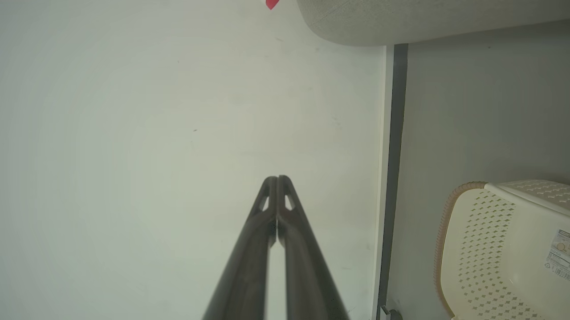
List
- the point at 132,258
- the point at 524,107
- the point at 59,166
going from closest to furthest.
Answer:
the point at 524,107
the point at 59,166
the point at 132,258

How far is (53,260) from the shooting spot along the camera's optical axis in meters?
0.597

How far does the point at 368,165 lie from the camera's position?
0.675 m

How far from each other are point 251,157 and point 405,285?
66.4 centimetres

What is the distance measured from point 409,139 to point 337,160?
0.678 feet

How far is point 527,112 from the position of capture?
336mm

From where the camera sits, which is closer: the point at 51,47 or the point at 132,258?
the point at 51,47

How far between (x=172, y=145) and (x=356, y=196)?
562 mm

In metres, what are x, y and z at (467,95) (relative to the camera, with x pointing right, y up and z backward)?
(0.370, 0.165, -0.430)

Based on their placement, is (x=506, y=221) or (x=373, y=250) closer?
(x=506, y=221)

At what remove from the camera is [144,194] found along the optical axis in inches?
22.82

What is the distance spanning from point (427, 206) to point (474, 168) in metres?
0.173

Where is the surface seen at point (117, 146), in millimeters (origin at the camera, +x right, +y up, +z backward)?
(-414, 73, -525)

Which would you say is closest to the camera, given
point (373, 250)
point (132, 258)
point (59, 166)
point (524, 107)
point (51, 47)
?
point (524, 107)

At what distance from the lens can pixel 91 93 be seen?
0.473m

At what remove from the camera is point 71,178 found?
532mm

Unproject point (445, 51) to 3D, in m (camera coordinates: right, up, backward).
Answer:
(0.342, 0.268, -0.452)

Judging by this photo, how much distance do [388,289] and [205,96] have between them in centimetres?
89.9

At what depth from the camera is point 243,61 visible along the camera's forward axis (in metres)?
0.510

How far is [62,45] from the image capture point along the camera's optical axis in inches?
16.81

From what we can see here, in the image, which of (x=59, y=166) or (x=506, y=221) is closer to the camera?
(x=506, y=221)

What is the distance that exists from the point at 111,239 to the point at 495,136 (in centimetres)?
95.7

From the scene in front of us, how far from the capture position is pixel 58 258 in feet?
1.961
